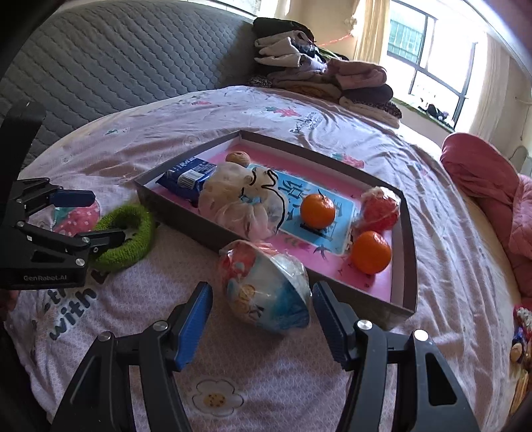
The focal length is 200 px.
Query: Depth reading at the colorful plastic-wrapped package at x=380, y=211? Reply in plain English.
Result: The distance from the camera to the colorful plastic-wrapped package at x=380, y=211 is 0.195 m.
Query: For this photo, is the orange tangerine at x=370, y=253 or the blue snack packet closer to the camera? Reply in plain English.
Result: Checking the orange tangerine at x=370, y=253 against the blue snack packet, the one with less depth is the orange tangerine.
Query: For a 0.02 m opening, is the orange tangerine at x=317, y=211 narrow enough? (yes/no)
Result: no
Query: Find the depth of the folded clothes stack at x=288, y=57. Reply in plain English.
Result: The camera is separated from the folded clothes stack at x=288, y=57 by 0.877 m.
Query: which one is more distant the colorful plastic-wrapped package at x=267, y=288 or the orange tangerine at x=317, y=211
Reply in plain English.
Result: Comparing how far the colorful plastic-wrapped package at x=267, y=288 and the orange tangerine at x=317, y=211 are from the camera, the farther is the orange tangerine.
